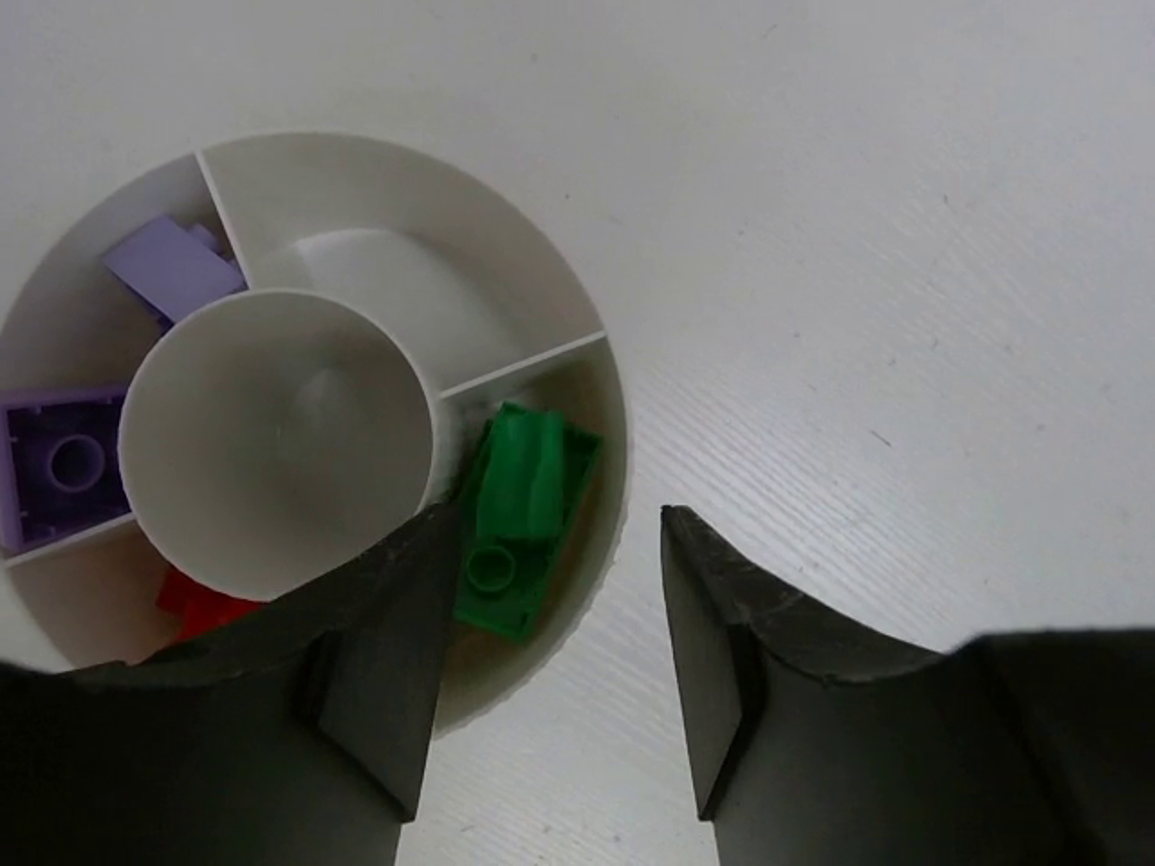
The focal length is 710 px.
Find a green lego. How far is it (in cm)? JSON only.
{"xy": [508, 569], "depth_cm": 19.3}
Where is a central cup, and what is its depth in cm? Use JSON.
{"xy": [286, 437], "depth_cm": 22.4}
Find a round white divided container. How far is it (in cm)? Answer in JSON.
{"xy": [399, 251], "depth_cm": 23.4}
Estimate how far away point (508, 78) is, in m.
0.261
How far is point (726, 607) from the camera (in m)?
0.089
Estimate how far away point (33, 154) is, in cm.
24.4
